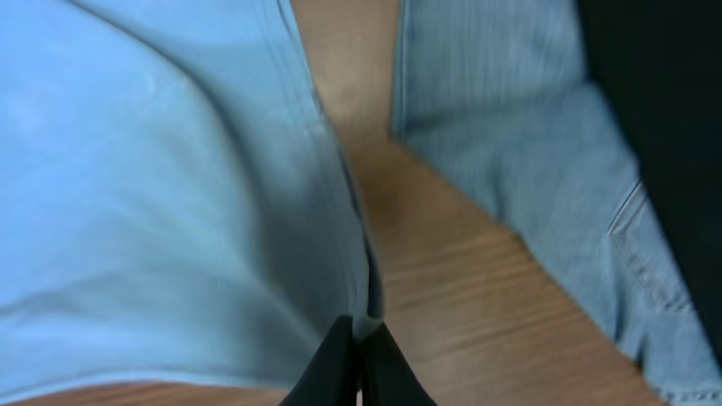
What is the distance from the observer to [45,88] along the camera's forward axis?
0.22 m

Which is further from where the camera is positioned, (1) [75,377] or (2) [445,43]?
(1) [75,377]

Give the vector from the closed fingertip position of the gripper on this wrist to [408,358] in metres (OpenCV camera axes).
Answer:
(0.037, 0.078, 0.168)

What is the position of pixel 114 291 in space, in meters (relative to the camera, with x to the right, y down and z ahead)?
(-0.169, 0.063, 0.252)

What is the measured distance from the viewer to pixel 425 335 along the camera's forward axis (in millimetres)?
259

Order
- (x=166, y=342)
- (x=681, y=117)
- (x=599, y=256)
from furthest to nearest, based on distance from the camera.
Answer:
1. (x=166, y=342)
2. (x=599, y=256)
3. (x=681, y=117)

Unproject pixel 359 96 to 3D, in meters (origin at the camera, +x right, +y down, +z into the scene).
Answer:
(0.001, -0.065, 0.227)

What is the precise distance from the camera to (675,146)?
207mm

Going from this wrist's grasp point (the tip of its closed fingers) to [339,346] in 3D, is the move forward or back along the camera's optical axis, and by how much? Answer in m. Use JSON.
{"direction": "back", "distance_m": 0.022}

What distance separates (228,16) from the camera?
0.703 feet

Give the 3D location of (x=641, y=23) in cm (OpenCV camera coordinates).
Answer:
(15.2, -9.6, 19.4)

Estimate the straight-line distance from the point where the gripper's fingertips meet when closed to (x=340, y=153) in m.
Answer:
0.15

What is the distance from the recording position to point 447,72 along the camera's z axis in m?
0.22

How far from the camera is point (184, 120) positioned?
0.22 meters

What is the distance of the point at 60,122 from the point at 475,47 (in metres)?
0.26

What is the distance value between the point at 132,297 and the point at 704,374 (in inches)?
15.26

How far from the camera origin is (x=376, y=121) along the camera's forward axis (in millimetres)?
230

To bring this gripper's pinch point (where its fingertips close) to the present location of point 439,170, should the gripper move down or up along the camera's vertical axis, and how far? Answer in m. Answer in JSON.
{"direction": "up", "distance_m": 0.054}

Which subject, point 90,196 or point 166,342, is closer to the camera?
point 90,196

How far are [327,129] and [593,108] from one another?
0.16 metres

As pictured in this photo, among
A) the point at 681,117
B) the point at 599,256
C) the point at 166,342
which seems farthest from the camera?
the point at 166,342

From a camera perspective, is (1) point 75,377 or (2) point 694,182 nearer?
(2) point 694,182

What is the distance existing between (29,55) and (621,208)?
0.37 meters

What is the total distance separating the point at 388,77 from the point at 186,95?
0.406 feet

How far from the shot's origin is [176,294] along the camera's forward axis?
0.25m

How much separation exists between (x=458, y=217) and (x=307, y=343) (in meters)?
0.14

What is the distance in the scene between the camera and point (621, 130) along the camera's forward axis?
0.695 ft
